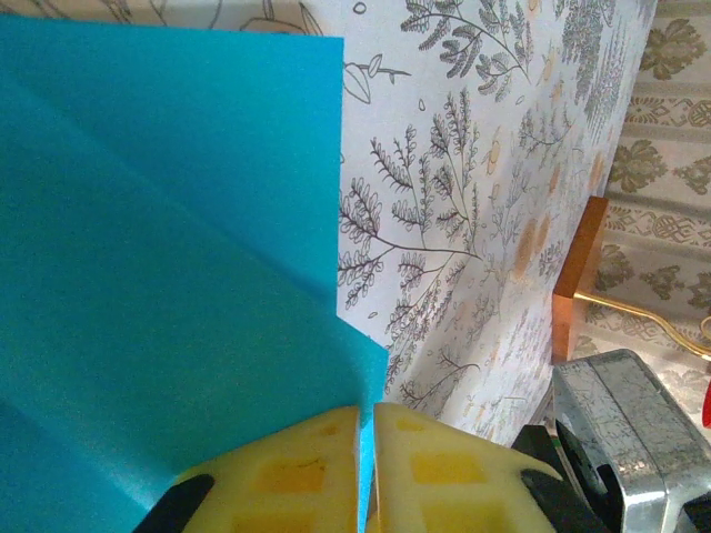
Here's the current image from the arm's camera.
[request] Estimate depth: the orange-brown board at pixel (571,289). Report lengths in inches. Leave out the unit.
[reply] 15.8
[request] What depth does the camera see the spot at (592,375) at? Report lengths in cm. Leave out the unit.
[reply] 12.0
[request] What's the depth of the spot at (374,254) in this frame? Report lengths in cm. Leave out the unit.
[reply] 12.0
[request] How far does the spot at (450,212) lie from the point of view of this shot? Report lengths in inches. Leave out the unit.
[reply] 6.1
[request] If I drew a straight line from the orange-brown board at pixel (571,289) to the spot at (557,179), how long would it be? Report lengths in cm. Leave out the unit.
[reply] 15.3
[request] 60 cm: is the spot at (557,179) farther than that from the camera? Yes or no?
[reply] no
